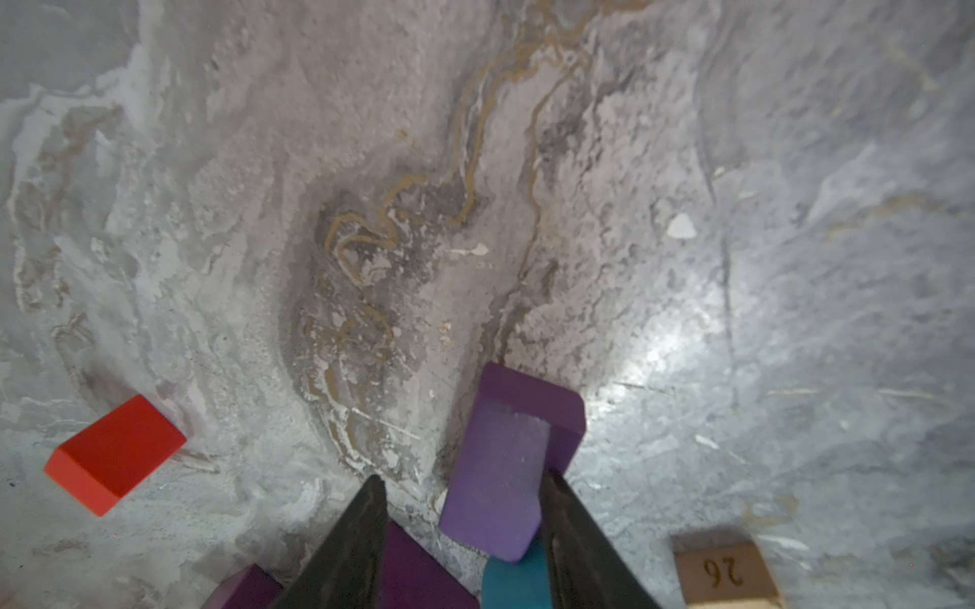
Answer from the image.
In the wrist view, the vertical jog that puts the tool tip in line with the purple block at pixel (x=507, y=464) is 0.5 cm up.
The along-axis distance from the fingertips to the purple block at pixel (x=507, y=464) works out to 0.5 cm.
From the hand's current position, the purple block at pixel (x=507, y=464) is to the right.
